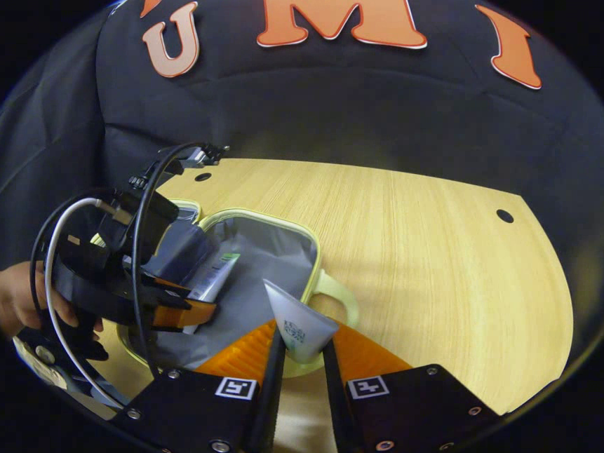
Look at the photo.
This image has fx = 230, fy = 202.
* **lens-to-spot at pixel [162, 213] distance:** 16.2 cm
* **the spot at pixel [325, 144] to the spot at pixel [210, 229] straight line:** 39.1 cm
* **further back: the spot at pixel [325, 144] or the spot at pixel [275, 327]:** the spot at pixel [325, 144]
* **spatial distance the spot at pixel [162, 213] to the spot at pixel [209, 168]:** 60.4 cm
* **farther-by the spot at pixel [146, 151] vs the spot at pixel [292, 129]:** 14.3 cm
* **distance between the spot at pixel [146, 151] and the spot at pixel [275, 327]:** 92.7 cm
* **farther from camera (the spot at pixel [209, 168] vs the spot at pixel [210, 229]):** the spot at pixel [209, 168]
